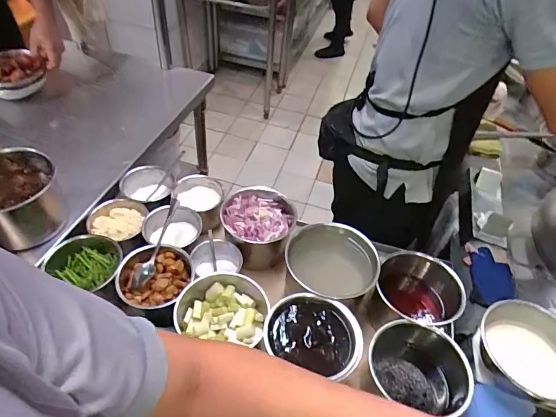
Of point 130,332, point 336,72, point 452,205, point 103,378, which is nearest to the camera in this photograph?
point 103,378

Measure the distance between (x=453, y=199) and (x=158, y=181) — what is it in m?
0.753

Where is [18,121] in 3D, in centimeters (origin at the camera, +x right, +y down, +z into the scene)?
(-71.4, -23.9, 107.6)

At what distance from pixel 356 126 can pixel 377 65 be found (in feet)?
0.495

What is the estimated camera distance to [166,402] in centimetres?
32.4

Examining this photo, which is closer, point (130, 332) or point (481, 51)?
point (130, 332)

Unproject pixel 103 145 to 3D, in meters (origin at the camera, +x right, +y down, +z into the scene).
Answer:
(-0.505, -0.184, 1.139)

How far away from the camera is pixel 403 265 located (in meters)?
0.783

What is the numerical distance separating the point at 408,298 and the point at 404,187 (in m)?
0.240

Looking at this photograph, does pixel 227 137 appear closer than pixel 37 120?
No

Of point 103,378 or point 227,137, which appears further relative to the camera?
point 227,137

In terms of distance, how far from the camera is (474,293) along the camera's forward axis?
810 millimetres

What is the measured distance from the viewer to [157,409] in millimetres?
321

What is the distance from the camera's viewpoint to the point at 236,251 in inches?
30.71

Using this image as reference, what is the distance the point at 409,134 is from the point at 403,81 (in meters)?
0.113

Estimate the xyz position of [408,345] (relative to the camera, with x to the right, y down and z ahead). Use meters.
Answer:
(0.228, 0.242, 0.701)

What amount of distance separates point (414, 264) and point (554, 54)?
40.4 centimetres

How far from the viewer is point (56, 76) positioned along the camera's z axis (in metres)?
1.087

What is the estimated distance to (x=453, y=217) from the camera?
3.245 ft

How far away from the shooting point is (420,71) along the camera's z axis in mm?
706

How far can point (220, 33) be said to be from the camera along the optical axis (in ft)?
8.836

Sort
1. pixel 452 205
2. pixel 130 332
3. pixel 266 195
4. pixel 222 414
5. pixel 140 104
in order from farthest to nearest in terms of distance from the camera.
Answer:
pixel 140 104 > pixel 452 205 > pixel 266 195 > pixel 222 414 > pixel 130 332

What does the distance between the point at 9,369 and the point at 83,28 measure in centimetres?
132.9
